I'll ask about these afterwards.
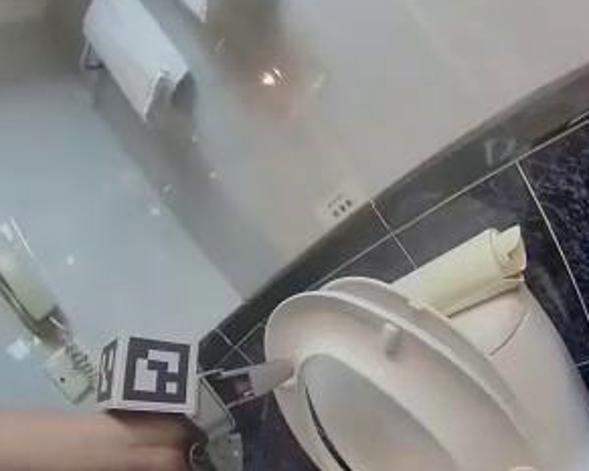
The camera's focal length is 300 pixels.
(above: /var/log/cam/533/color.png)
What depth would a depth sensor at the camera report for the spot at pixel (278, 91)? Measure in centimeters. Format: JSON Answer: {"estimate_cm": 54.9}
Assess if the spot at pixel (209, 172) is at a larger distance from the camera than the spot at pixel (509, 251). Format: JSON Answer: {"estimate": true}
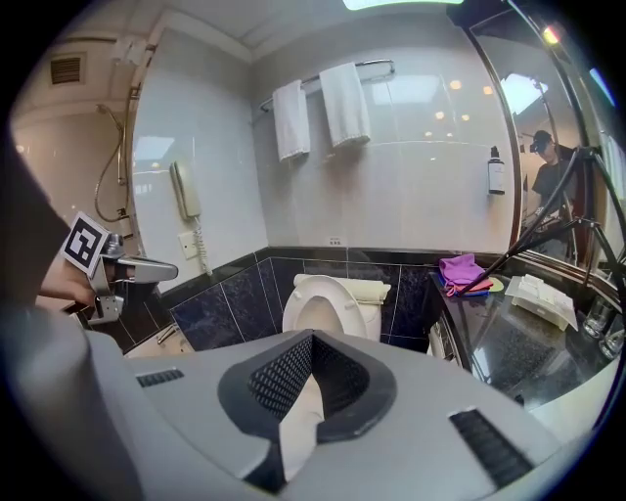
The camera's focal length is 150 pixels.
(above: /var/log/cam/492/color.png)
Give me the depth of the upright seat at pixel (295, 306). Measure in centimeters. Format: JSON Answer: {"estimate_cm": 58.6}
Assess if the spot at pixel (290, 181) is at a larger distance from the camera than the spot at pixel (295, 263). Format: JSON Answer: {"estimate": false}
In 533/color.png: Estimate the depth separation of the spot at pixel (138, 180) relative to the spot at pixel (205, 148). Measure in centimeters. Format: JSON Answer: {"estimate_cm": 14.7}
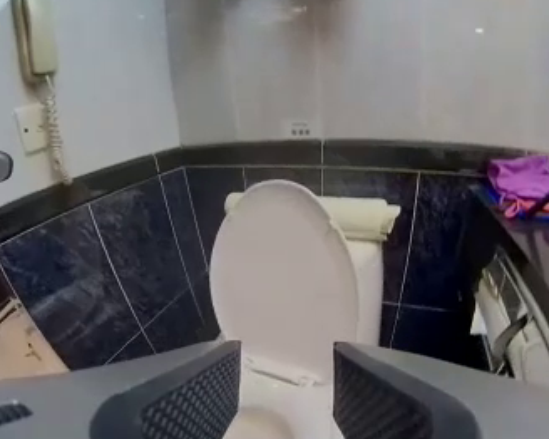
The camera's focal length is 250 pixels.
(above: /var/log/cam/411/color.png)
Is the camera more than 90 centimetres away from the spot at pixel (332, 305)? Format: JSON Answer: {"estimate": false}
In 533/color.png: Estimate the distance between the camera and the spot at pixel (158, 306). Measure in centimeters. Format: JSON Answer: {"estimate_cm": 69.1}
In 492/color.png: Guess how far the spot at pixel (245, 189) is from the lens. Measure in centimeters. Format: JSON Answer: {"estimate_cm": 66.5}
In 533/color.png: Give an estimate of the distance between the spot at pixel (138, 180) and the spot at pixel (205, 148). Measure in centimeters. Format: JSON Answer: {"estimate_cm": 26.4}
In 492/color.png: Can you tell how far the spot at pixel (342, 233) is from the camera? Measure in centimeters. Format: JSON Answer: {"estimate_cm": 62.5}
